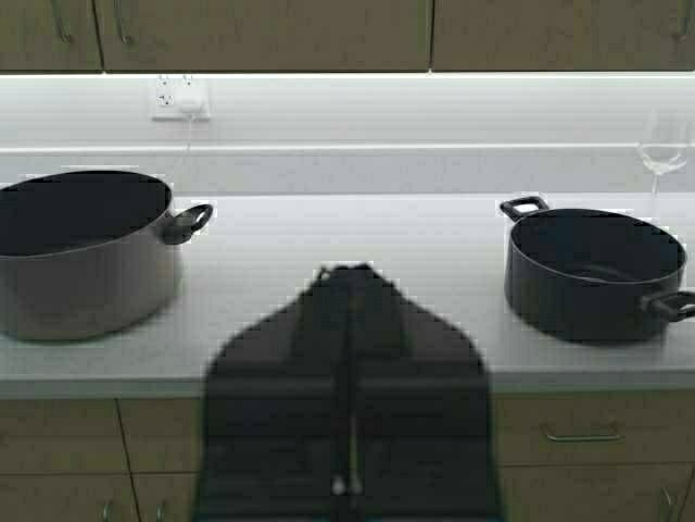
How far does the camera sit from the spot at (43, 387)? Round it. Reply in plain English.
The spot at (43, 387) lies at roughly 78 centimeters from the camera.
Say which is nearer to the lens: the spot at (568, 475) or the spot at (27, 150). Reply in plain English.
Of the spot at (568, 475) and the spot at (27, 150), the one in front from the camera's view is the spot at (568, 475).
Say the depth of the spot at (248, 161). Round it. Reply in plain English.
The camera is separated from the spot at (248, 161) by 122 centimeters.
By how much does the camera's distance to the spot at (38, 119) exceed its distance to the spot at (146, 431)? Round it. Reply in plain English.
Compared with the spot at (146, 431), the spot at (38, 119) is farther from the lens by 38 centimeters.
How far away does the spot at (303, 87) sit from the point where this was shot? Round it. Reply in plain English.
From where the picture was taken, the spot at (303, 87) is about 117 centimeters away.
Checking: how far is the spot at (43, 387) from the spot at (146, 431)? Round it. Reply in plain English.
The straight-line distance between the spot at (43, 387) and the spot at (146, 431) is 12 centimeters.
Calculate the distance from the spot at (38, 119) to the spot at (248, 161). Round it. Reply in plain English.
The vector from the spot at (38, 119) to the spot at (248, 161) has a length of 37 centimeters.
